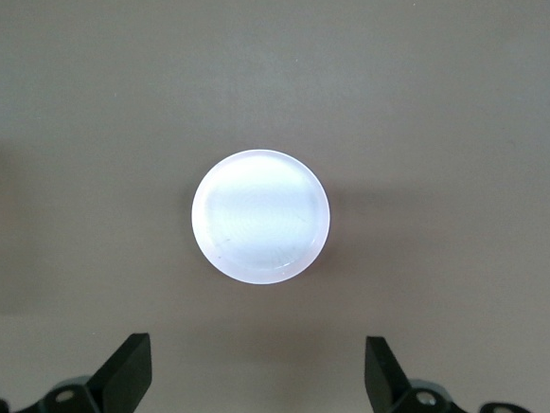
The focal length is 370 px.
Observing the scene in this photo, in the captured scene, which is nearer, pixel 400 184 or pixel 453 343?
pixel 400 184

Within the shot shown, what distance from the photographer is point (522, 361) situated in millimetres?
538

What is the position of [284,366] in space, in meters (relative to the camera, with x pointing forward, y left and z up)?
(0.553, -0.014, -0.243)

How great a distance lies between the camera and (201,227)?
50.2 centimetres

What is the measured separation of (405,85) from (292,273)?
0.290 metres

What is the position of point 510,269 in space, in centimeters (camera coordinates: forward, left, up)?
(51.1, -33.8, -9.0)

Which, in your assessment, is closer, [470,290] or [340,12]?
[340,12]

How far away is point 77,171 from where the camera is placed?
0.507 metres

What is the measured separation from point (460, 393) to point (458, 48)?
50.3cm

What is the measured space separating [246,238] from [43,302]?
32.1 centimetres

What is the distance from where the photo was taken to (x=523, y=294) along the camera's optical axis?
0.517 meters

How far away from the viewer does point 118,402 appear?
0.400 ft

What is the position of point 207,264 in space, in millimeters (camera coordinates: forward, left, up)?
(526, 96, -83)

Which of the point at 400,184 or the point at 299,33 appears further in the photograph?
the point at 400,184

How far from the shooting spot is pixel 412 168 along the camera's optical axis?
1.607ft

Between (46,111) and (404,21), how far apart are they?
0.479 m

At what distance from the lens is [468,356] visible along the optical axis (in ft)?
1.769

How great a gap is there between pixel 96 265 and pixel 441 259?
496 millimetres

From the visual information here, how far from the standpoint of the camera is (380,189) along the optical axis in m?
0.497

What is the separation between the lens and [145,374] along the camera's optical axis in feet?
0.470

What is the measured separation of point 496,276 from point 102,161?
0.576 metres
